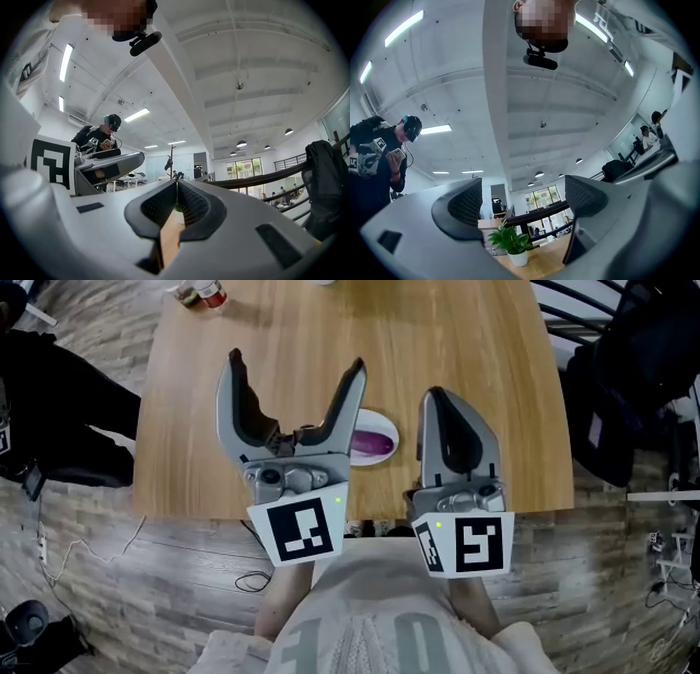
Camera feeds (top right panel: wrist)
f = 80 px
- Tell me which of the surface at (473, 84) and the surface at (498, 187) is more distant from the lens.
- The surface at (498, 187), it's more distant.
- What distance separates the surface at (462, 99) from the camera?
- About 199cm.
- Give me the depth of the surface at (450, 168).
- Depth: 419cm.
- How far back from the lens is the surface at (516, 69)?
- Close to 159cm.
